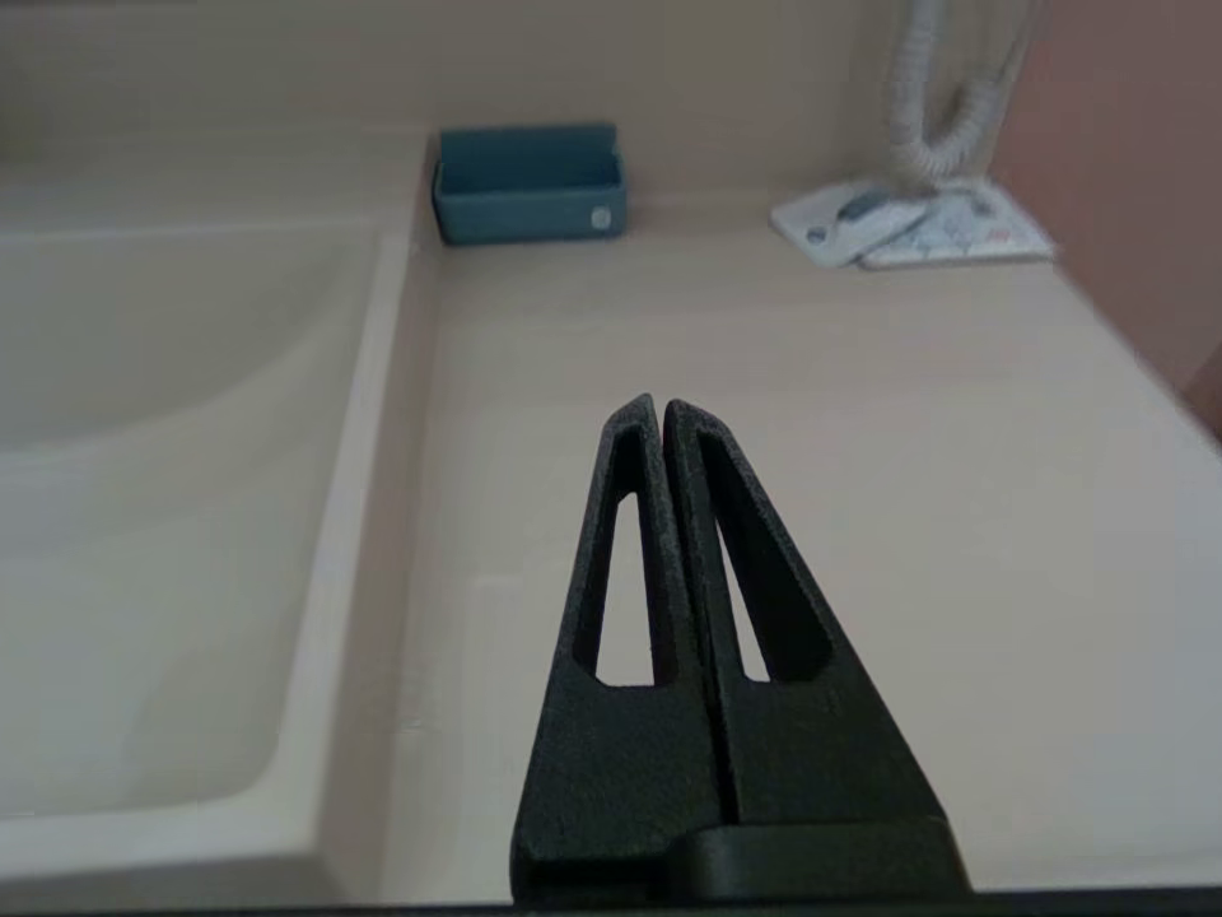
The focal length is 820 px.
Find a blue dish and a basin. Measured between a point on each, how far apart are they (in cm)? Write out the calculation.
Blue dish: pixel (530, 185), depth ≈ 52.6 cm
Basin: pixel (43, 510), depth ≈ 43.1 cm
Gap across the image ≈ 32.1 cm
Depth gap = 52.6 - 43.1 = 9.5 cm
Distance = sqrt(gap across the image^2 + depth gap^2) = sqrt(32.1^2 + 9.5^2) = 33.5 cm
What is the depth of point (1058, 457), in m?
0.38
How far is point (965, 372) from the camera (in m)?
0.43
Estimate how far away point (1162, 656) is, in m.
0.31
